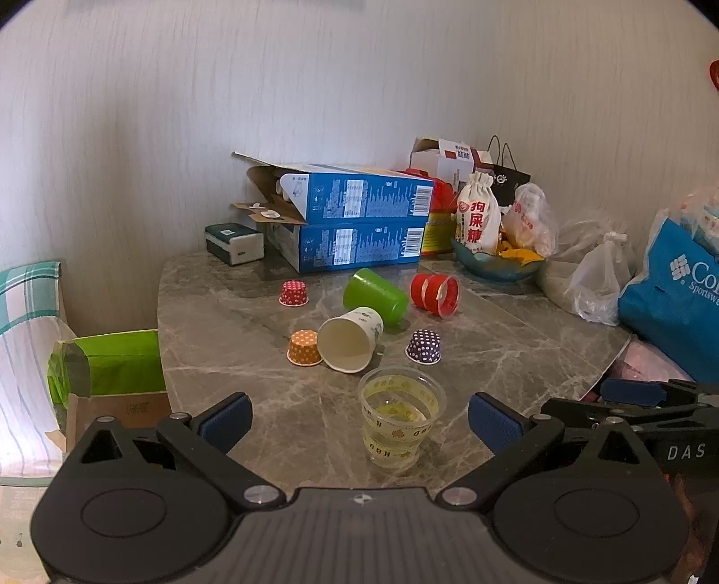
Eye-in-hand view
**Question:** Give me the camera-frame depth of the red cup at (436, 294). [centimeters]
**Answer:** 54 centimeters

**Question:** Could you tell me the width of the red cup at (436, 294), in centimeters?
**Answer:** 9 centimeters

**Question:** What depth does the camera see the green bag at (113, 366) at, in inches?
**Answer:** 16 inches

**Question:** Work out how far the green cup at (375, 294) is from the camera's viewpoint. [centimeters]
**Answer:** 50 centimeters

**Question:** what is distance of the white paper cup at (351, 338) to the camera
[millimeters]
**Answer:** 398 millimeters

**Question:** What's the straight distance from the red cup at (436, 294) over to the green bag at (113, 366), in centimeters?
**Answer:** 53 centimeters

